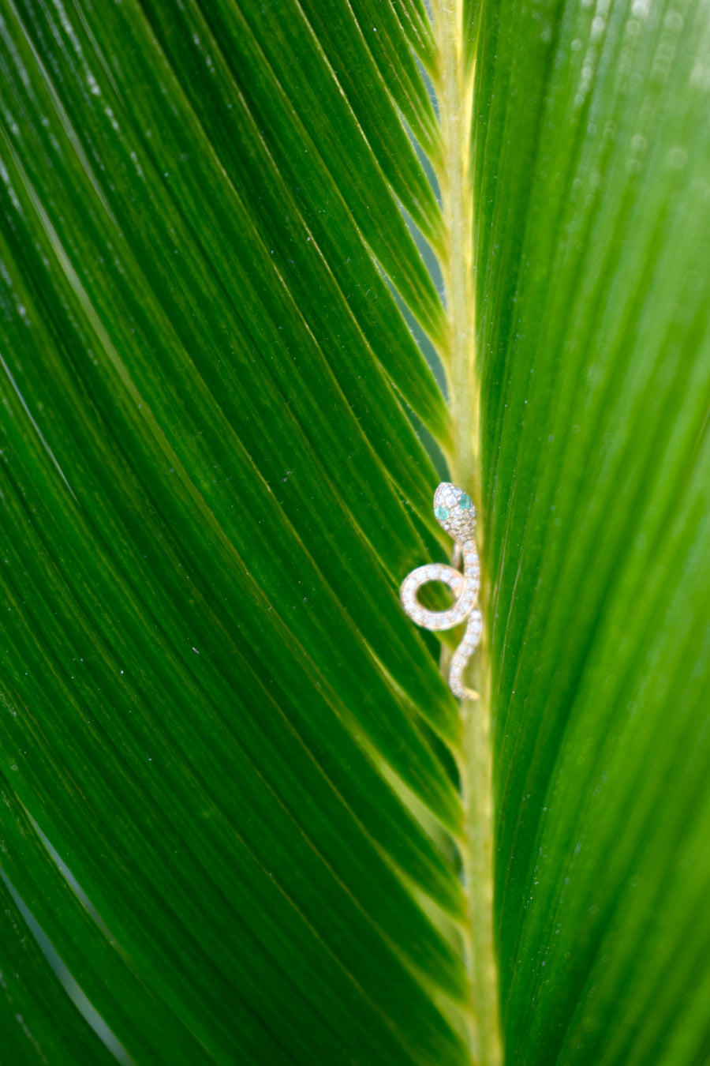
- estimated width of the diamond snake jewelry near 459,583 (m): 0.008
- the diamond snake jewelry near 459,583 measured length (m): 0.023
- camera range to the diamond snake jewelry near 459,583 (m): 0.095
